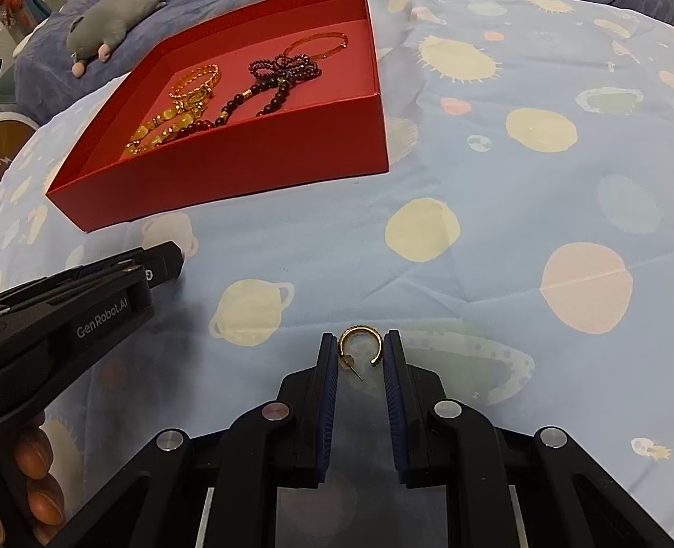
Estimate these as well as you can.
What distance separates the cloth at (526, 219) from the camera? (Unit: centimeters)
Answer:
Somewhere near 14.5 cm.
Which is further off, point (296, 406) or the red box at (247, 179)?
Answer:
The red box at (247, 179) is more distant.
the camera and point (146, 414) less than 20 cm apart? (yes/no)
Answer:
yes
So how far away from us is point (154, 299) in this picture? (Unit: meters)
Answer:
Point (154, 299) sits about 0.175 m away.
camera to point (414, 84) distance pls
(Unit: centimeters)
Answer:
20.2 cm from the camera.
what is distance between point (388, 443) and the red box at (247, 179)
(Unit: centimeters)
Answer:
It's about 14.7 cm.
